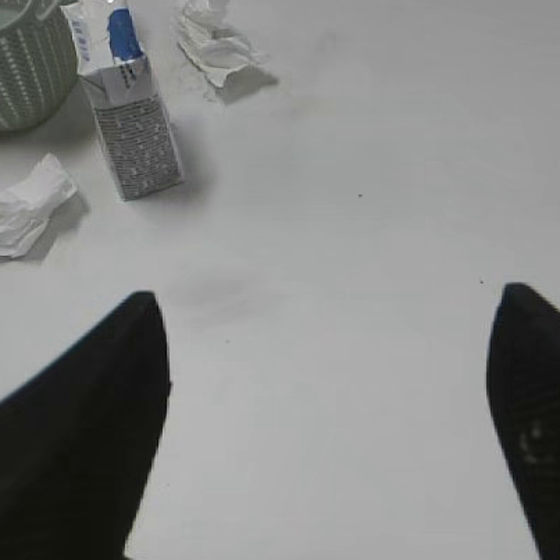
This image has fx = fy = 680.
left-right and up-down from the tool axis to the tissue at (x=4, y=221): left: 7 inches / down: 4 inches
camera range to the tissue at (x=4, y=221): 16 inches
